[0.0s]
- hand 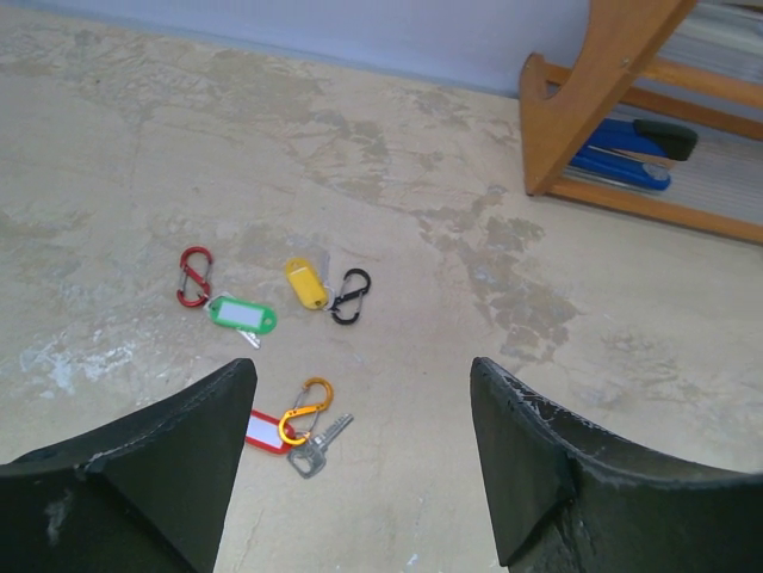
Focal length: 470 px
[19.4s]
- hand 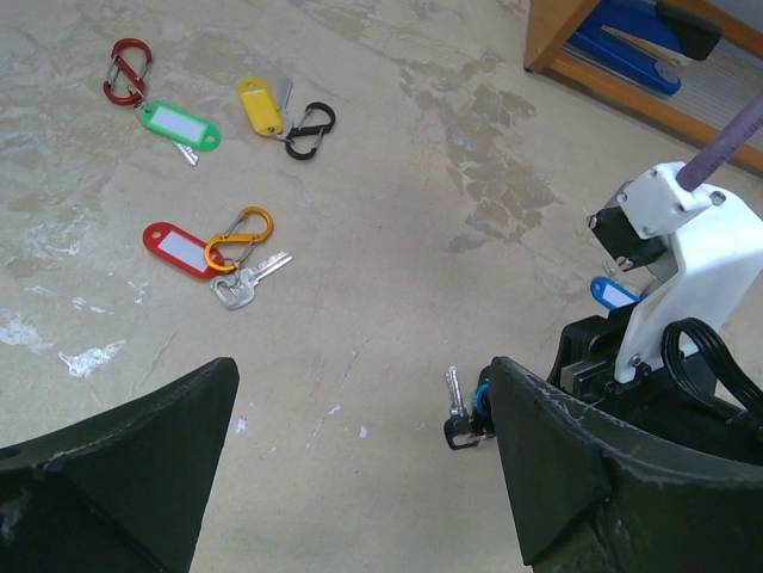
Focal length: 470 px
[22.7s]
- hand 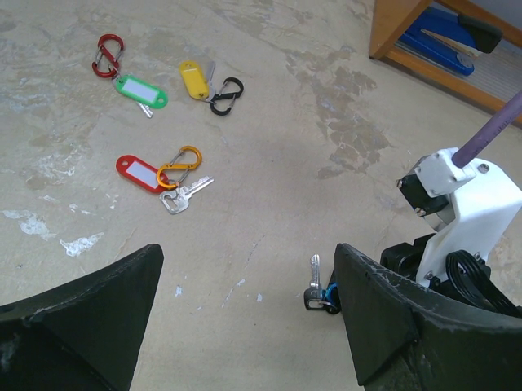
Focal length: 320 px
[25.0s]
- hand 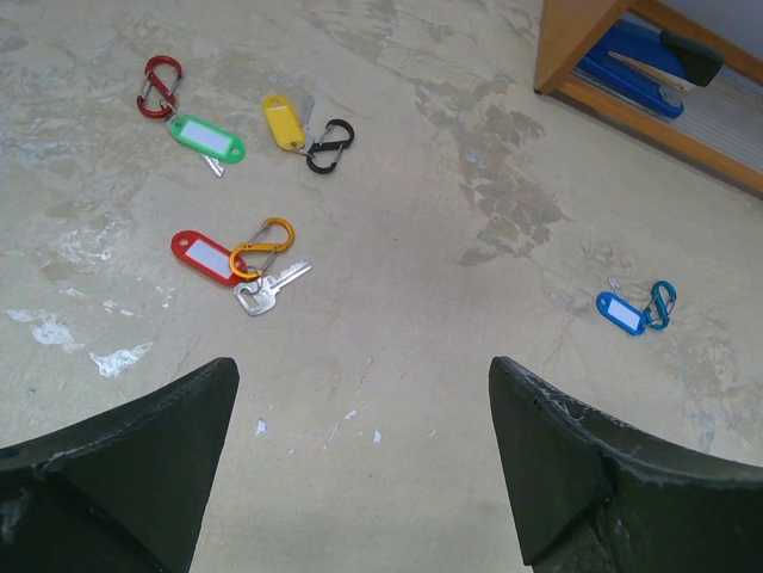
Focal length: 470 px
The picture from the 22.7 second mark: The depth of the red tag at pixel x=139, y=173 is 28.1 centimeters.
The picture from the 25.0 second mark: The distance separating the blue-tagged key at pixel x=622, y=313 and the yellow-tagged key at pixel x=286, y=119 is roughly 30.7 centimeters.
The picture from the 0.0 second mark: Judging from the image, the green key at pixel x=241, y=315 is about 5.0 centimeters long.
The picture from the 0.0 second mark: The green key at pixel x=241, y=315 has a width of 2.2 centimeters.
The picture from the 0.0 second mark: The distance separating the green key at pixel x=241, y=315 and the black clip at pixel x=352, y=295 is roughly 8.6 centimeters.
